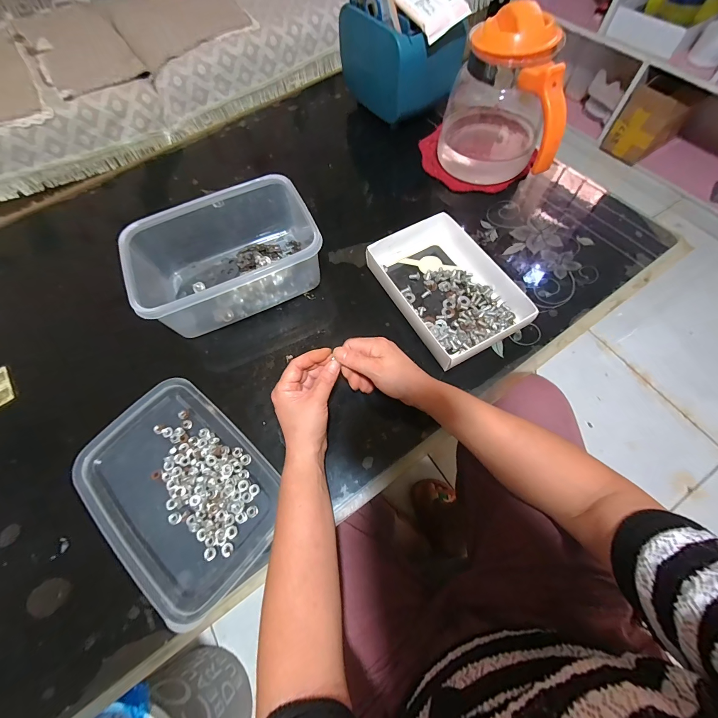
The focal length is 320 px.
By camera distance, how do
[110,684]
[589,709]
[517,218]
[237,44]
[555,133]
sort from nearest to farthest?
[589,709] < [110,684] < [555,133] < [517,218] < [237,44]

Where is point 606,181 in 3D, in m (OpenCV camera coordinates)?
(0.939, -0.672, 1.208)

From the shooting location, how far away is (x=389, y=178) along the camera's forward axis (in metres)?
0.681

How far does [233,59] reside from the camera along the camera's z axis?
0.914 meters

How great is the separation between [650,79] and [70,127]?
168.0cm

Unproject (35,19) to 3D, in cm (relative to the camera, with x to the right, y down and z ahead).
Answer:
(-99.3, -104.3, 97.7)

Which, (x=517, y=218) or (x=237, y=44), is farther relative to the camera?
(x=237, y=44)

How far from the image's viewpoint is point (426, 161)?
22.40 inches

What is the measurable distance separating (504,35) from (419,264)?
0.975ft

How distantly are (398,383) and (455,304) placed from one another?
0.179 metres

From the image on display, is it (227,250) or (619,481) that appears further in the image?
(227,250)

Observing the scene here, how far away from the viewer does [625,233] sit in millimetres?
492

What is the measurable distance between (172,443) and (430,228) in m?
0.462

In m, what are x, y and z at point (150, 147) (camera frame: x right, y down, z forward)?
(-0.616, -0.627, 0.943)

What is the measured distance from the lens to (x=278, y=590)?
28.4 centimetres

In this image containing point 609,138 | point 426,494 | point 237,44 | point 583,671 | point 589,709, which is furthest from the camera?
point 609,138

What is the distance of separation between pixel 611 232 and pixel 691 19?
1.151 metres

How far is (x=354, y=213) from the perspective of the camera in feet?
2.427

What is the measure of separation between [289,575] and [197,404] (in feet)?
0.770

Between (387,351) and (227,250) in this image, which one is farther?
(227,250)

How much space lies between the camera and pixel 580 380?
858mm

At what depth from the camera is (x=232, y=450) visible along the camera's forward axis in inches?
14.84

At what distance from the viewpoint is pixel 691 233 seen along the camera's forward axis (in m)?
1.131
